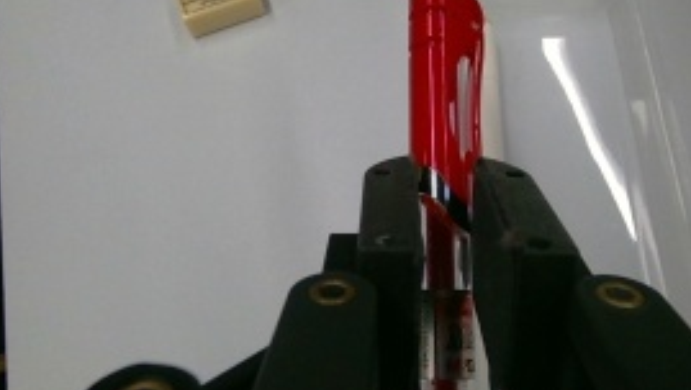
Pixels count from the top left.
If I'm looking through this camera, how far away is point (165,332)? Tell me briefly.
Point (165,332) sits about 7.6 inches away.
What's the range from the camera to point (6,142)? Tell me briefly.
I'd say 8.9 inches.
Depth reading at point (75,50)? Tell me briefly.
That's 9.4 inches.
What's the depth to point (368,129)? Tell me briefly.
Maybe 8.3 inches.
In this photo, does point (566,255) lie less than 4 inches from the point the shot was taken from?
Yes
Which is nearer to the camera, would you say: point (620,250) or point (396,65)? Tell me briefly.
Point (620,250) is in front.
